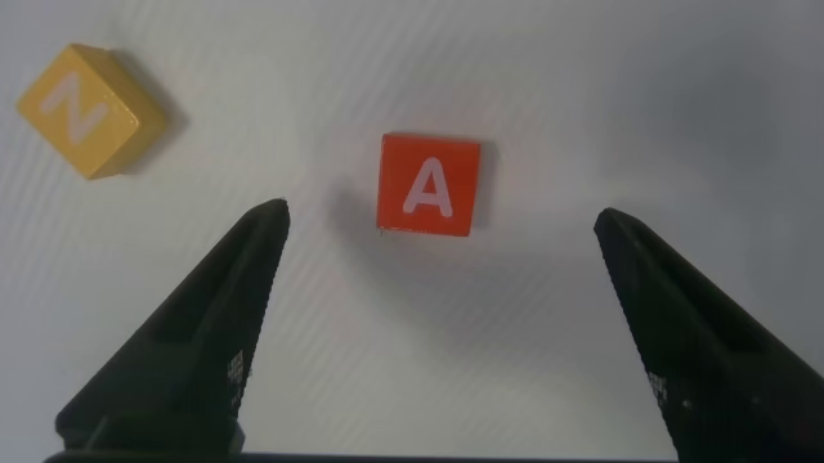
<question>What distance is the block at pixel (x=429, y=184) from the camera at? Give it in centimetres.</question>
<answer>Its depth is about 12.8 cm.</answer>
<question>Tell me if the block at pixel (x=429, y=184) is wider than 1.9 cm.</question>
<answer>yes</answer>
